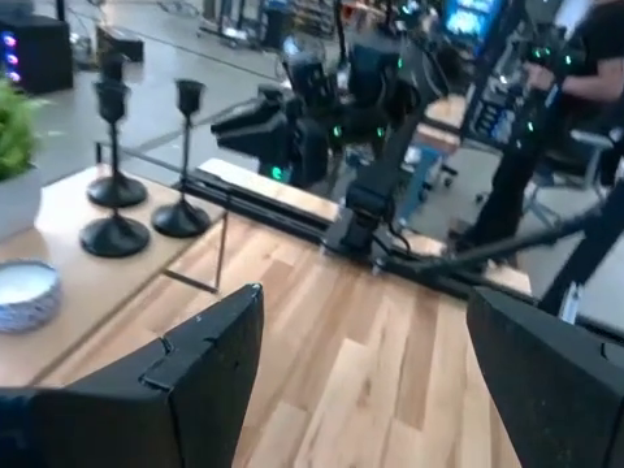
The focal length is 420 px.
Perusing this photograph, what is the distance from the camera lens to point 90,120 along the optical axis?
2.993 m

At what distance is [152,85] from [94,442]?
4.289 metres

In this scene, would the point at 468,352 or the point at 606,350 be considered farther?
the point at 468,352

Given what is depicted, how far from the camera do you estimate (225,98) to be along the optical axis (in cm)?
397.3

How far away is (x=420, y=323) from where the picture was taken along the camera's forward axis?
2.295 ft

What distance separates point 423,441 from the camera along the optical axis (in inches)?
20.10

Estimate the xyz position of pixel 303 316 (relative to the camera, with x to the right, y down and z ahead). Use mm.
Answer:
(-12, 128, 654)

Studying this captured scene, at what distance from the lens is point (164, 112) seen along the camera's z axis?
3.403 meters

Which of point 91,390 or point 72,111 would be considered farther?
point 72,111

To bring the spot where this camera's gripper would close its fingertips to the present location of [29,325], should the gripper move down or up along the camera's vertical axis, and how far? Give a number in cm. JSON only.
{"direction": "down", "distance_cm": 5.4}

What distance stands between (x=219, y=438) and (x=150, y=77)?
14.643 ft

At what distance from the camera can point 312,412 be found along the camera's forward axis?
1.684 feet

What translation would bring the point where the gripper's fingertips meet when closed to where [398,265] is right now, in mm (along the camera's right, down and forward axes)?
(151, 41, 690)

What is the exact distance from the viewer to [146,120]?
126.06 inches

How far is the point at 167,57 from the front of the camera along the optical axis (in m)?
4.585

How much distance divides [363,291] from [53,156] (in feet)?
7.966

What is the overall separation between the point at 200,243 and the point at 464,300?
1.637 ft

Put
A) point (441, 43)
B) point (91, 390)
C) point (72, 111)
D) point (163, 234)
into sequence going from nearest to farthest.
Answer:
point (91, 390), point (163, 234), point (441, 43), point (72, 111)

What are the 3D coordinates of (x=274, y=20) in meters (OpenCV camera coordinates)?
(-0.431, -2.513, 4.965)

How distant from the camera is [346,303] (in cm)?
70.3

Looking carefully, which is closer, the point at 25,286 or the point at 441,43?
the point at 25,286

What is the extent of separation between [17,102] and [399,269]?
0.627 metres

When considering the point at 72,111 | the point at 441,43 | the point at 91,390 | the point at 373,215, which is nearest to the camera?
the point at 91,390

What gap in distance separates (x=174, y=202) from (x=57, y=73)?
3374 millimetres

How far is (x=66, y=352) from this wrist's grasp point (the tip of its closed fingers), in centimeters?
32.9

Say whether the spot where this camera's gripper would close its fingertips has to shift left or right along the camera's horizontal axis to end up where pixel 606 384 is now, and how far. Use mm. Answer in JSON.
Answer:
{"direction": "right", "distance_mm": 28}

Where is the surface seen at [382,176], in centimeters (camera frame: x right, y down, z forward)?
(12.3, -10.0, 72.8)
